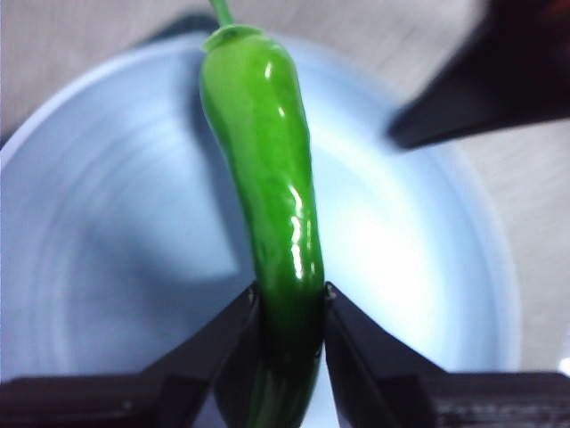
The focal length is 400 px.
the green pepper @ (268, 197) depth (m)	0.135
the point at (451, 75) → the point at (232, 137) length (m)	0.085
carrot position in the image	Carrot not found.
front-most of the point at (252, 329), the point at (235, 82)	point at (252, 329)
